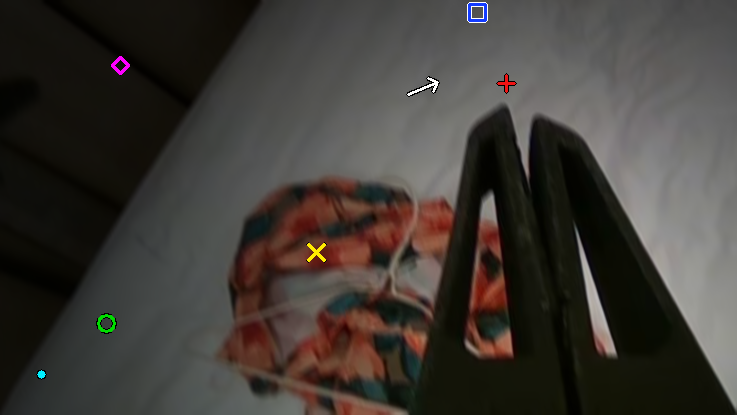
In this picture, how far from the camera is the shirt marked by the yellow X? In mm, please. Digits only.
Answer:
728
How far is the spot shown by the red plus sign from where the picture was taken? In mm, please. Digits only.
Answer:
811
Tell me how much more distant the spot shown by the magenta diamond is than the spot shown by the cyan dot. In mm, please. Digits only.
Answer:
407
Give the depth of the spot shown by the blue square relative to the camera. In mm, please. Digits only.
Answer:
875
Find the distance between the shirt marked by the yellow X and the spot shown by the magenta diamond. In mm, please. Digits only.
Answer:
761
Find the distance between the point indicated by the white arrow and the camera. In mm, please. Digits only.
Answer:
855
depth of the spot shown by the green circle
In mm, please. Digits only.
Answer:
898
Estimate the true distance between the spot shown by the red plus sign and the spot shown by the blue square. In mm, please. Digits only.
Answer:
122
